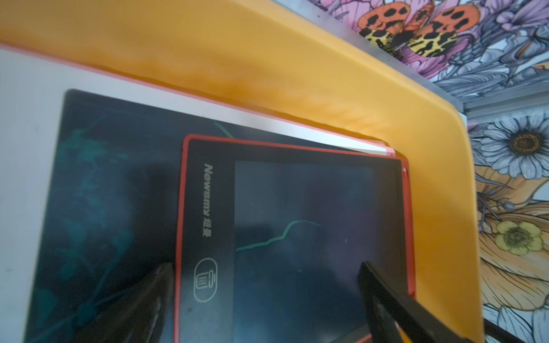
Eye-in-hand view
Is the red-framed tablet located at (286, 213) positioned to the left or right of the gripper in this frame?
Easy: right.

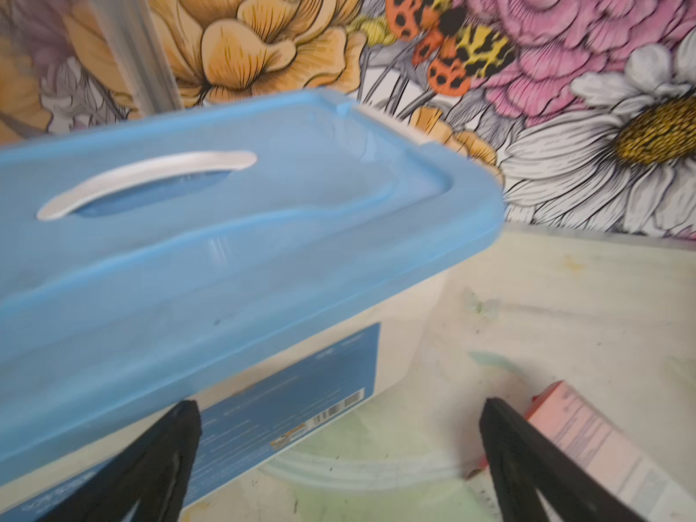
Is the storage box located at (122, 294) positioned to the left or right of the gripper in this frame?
Easy: left.

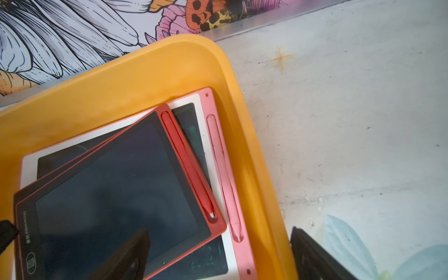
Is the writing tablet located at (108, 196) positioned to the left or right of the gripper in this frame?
Easy: left.

